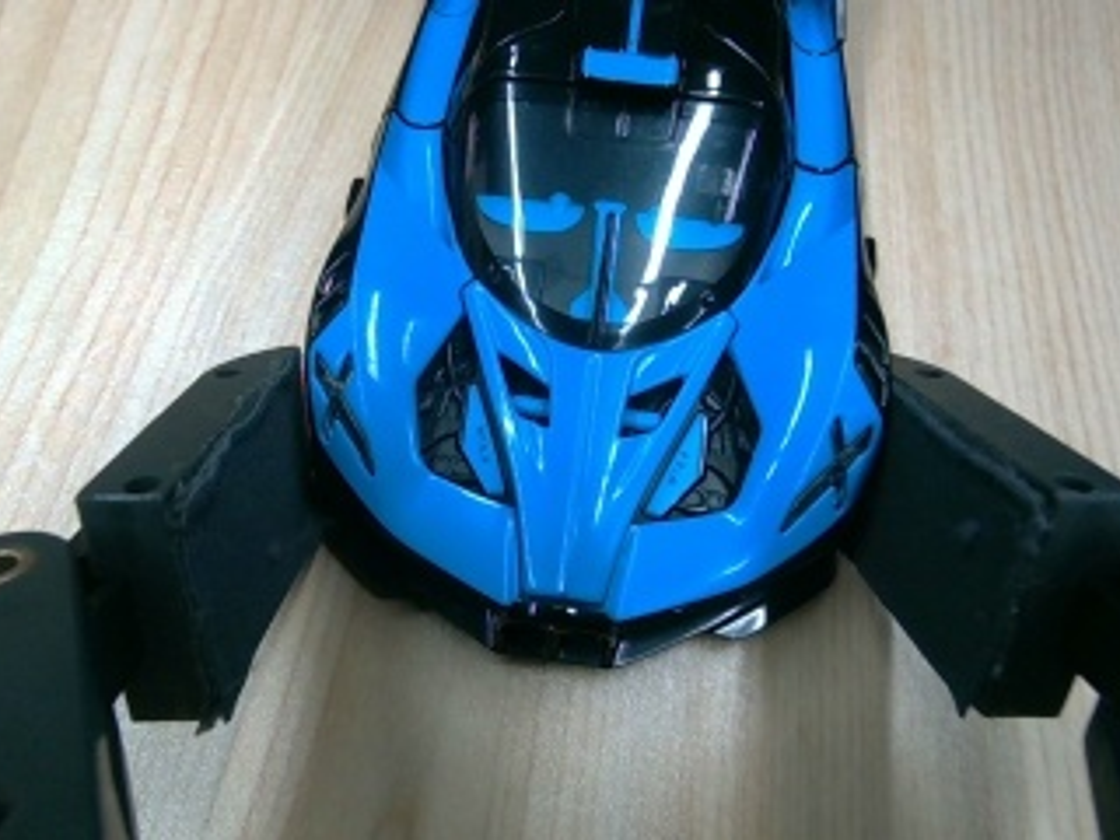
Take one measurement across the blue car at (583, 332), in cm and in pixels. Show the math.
True size ≈ 6.3 cm
Edges: (309, 332), (883, 332)
Size in the image = 883 − 309 = 574 px
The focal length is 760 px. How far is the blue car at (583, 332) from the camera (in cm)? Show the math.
Depth = focal length × true size / size in the image = 760 × 6.3 / 574 = 8.3 cm
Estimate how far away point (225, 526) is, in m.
0.070
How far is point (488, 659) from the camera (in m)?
0.096
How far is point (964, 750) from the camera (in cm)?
9.1
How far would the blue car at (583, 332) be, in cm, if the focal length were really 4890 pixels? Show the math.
Depth = focal length × true size / size in the image = 4890 × 6.3 / 574 = 53.7 cm
